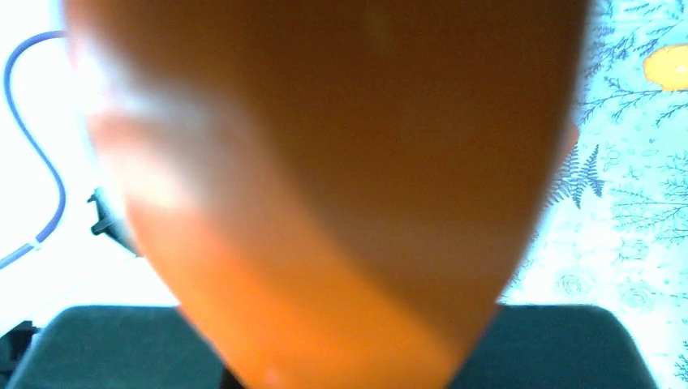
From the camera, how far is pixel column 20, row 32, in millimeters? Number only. 581
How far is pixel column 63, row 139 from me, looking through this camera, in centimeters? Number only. 64.1
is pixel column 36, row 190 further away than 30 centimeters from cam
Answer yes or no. yes
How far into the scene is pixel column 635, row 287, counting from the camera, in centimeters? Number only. 28.5
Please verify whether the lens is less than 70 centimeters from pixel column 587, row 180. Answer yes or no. yes
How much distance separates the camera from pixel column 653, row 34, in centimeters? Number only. 30.2
